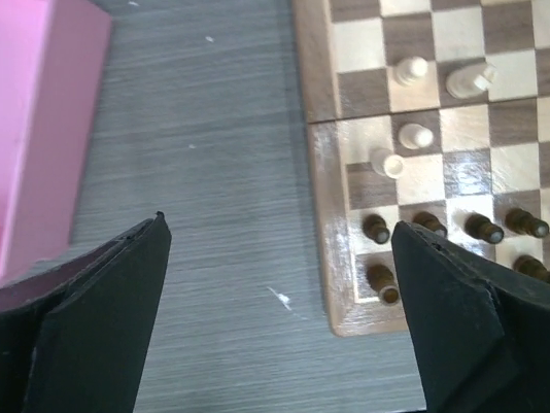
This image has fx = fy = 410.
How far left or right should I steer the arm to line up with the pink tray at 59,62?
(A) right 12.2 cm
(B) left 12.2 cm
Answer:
(B) left 12.2 cm
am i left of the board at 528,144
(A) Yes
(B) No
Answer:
(A) Yes
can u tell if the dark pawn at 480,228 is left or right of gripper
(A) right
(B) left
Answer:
(A) right
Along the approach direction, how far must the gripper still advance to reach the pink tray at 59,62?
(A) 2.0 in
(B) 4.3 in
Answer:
(B) 4.3 in
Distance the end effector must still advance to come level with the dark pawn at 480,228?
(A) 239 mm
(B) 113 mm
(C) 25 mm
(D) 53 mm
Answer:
(D) 53 mm
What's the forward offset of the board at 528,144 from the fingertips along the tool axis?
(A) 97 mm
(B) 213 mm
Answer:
(A) 97 mm
